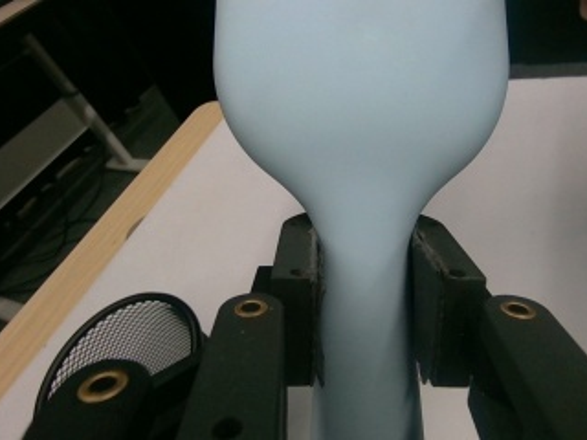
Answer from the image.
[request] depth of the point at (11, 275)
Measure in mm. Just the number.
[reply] 1605
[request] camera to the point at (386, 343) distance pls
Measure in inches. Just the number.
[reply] 3.3
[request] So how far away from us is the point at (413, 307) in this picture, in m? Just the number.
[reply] 0.088
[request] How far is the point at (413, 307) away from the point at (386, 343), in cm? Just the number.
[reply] 1.1
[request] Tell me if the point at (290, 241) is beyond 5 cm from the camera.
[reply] Yes.
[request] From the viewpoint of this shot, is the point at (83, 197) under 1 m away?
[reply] No.
